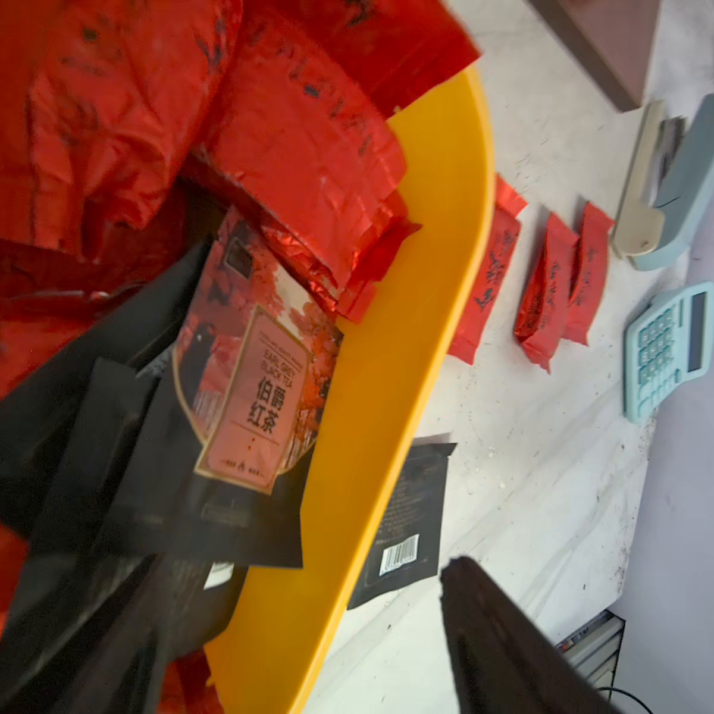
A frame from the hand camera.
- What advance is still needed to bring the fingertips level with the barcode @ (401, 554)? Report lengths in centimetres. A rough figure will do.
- Approximately 11 cm.
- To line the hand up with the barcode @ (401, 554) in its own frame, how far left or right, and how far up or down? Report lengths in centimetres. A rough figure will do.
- Move 5 cm right and 13 cm down.
